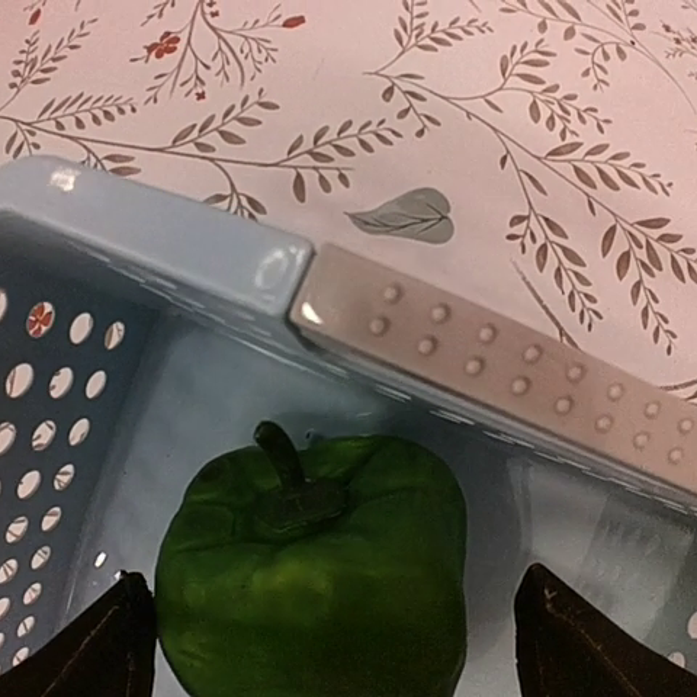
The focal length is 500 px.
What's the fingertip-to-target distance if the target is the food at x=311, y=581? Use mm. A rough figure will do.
23 mm
